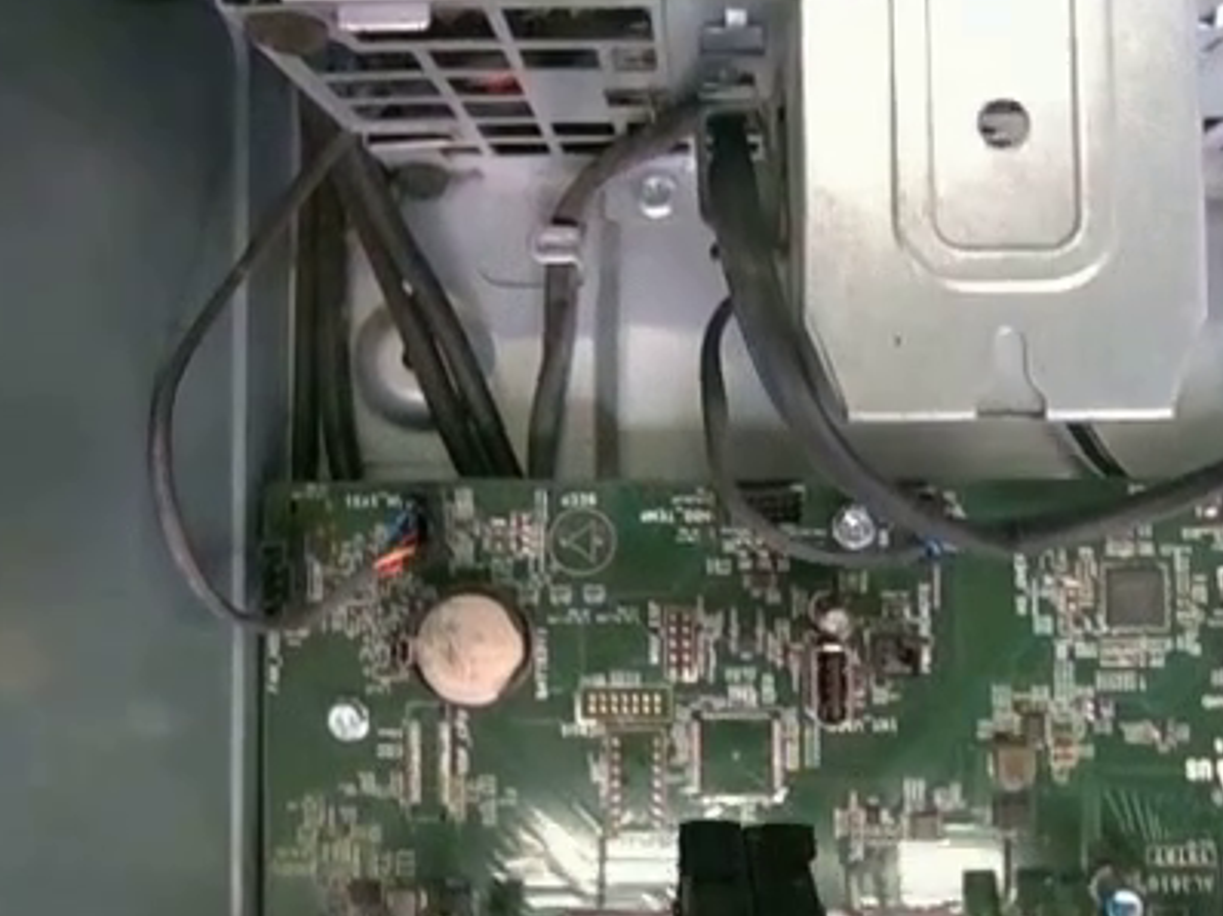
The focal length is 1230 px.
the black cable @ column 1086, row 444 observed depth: 22.9 centimeters
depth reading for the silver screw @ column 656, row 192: 24.1 centimeters
